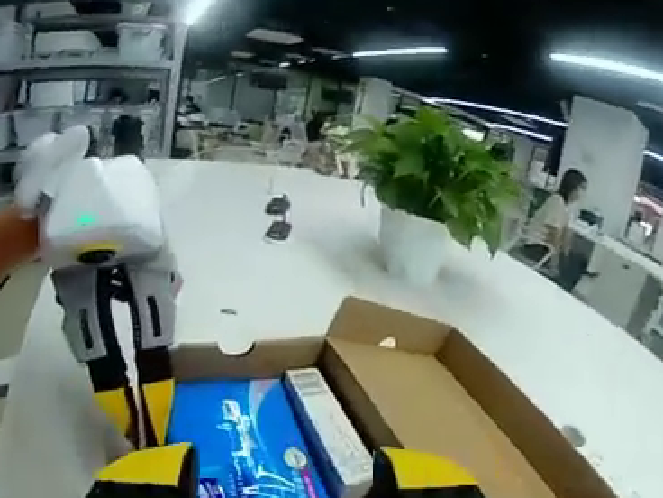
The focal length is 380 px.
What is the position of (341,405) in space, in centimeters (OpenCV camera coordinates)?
(1.0, 12.0, 27.7)

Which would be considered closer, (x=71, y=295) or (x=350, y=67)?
(x=71, y=295)

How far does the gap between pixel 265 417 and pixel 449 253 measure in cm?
84.3

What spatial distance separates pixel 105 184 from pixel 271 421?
7.64 inches

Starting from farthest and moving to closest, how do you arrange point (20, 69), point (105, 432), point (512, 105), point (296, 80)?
point (296, 80) > point (512, 105) > point (20, 69) > point (105, 432)

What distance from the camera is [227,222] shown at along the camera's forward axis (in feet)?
2.784

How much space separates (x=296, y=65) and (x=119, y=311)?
219.80 inches

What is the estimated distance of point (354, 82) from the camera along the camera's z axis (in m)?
5.361

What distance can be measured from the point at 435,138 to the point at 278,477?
1.942 feet

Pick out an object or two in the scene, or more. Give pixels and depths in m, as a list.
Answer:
- box [514, 421]: 0.297 m
- potted plant [438, 186]: 0.647 m
- carton [326, 432]: 0.244 m
- pack [240, 453]: 0.214 m

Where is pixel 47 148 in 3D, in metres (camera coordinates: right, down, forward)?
(-0.150, -0.059, 0.158)

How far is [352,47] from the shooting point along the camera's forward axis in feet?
15.706

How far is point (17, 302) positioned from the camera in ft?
4.742

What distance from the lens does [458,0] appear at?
2.960 meters

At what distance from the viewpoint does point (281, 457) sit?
0.220m

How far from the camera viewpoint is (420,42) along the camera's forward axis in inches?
167.94

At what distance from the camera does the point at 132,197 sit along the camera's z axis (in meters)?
0.188

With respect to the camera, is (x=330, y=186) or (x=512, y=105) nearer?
(x=330, y=186)
